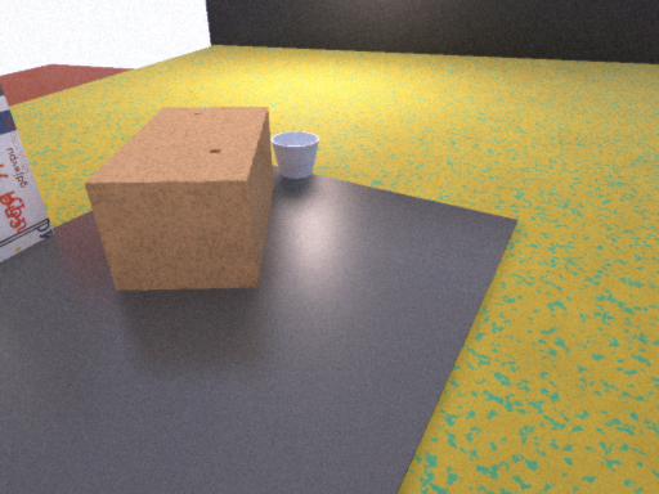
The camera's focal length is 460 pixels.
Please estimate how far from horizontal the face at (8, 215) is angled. 90°
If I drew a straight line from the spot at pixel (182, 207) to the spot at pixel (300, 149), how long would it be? 193 mm
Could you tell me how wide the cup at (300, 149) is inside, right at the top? 45 mm
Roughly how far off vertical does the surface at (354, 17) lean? 0°
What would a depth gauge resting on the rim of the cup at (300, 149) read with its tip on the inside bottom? 30 mm
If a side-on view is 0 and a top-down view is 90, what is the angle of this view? 31°
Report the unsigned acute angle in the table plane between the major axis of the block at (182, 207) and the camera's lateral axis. 88°
